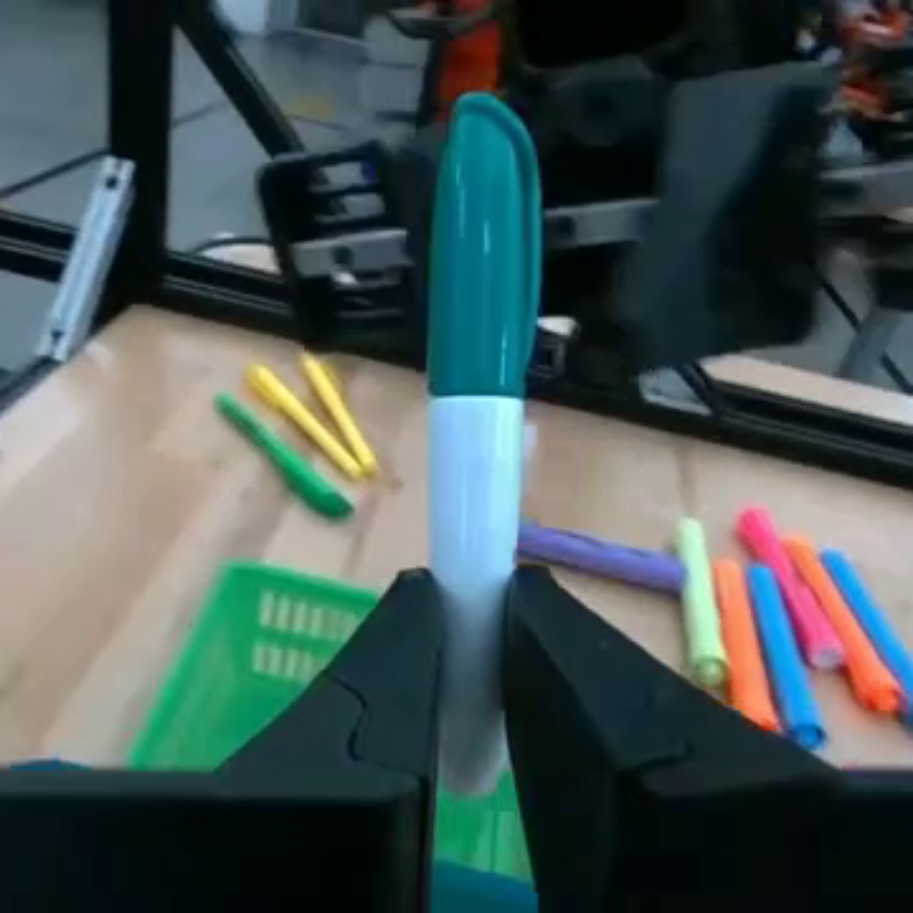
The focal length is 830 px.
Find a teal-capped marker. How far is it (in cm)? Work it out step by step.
Location: (490, 211)
Endpoints: (458, 792), (494, 100)
Size in pixels = √((494 − 458)² + (792 − 100)²) = 693 px
Physical size ≈ 8.4 cm
Depth = focal length × physical size ÷ size in pixels = 830 × 8.4 ÷ 693 = 10.1 cm
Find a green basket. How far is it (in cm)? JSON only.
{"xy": [282, 617], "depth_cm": 33.0}
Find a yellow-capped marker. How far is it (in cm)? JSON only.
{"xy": [259, 376], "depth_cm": 55.1}
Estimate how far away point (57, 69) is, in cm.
415.4
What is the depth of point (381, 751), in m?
0.06
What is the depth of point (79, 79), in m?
4.07
